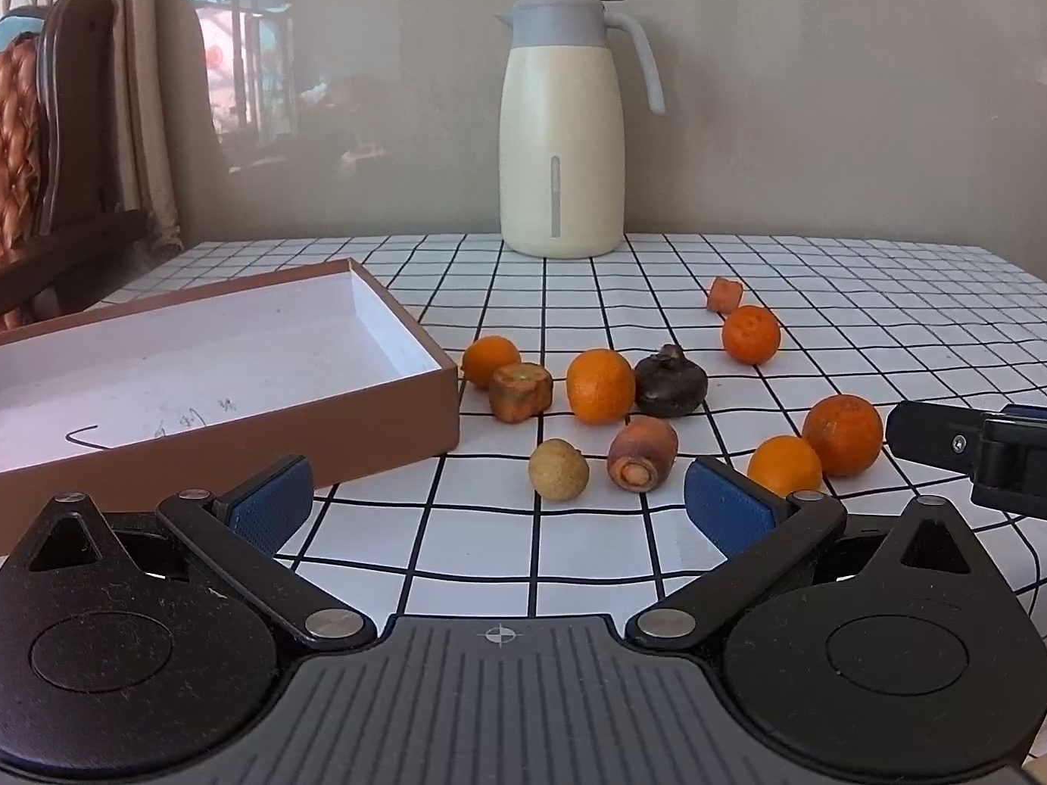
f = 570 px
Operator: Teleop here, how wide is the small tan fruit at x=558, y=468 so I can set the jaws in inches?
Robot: 1.1 inches, roughly.
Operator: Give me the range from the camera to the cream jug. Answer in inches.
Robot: Depth: 20.1 inches.
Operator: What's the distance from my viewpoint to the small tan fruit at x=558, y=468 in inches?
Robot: Its depth is about 9.1 inches.
